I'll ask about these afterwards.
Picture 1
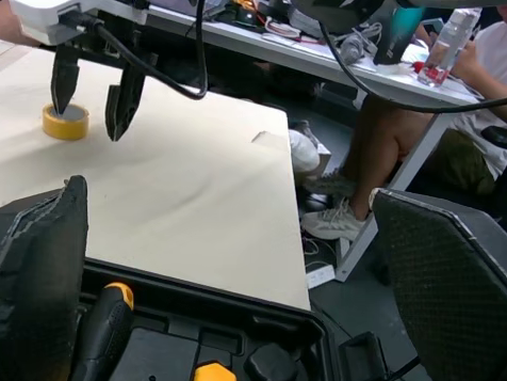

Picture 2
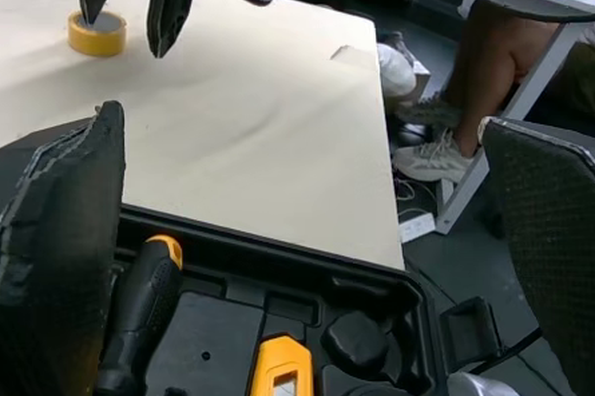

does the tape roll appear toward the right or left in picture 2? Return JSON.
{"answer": "left"}
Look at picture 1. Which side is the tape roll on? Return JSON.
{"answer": "left"}
